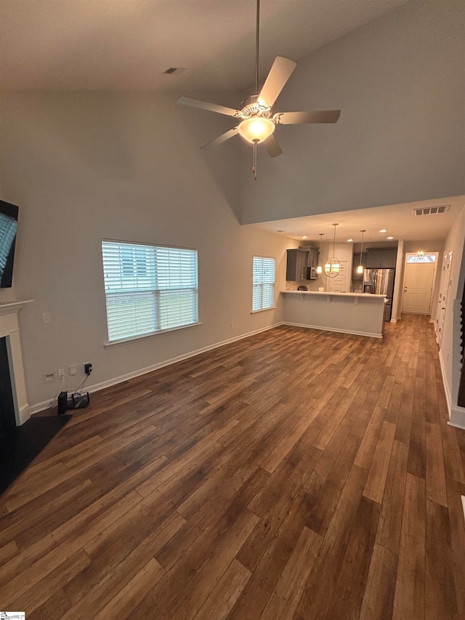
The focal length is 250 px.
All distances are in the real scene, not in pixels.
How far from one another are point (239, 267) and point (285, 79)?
12.9 ft

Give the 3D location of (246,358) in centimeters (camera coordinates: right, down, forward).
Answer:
(26, 91, 465)

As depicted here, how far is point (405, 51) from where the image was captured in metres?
3.40

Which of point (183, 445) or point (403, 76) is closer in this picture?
point (183, 445)

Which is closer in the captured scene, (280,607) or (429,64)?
(280,607)

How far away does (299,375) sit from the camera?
3.91 meters

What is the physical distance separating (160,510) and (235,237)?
4.82m

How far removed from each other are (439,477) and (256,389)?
6.52 feet

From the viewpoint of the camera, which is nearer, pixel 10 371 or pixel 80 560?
pixel 80 560

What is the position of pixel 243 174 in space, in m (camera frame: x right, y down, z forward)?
(0.25, -2.96, 5.43)

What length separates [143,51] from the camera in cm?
265

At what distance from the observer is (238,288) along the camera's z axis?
18.8ft

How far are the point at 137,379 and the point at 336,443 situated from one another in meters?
2.81

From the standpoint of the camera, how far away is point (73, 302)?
307 cm

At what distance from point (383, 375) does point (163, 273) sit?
153 inches

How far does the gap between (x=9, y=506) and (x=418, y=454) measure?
3258 millimetres

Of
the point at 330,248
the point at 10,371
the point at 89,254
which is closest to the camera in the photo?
the point at 10,371

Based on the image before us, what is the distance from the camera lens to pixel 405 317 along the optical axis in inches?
336

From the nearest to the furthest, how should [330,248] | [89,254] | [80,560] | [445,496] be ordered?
1. [80,560]
2. [445,496]
3. [89,254]
4. [330,248]

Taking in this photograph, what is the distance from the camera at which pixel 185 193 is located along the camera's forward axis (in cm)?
427

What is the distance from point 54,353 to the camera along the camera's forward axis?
2967mm

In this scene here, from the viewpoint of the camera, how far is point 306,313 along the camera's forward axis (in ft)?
23.9

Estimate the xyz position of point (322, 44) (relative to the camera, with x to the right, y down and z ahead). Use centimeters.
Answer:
(148, -434, 407)
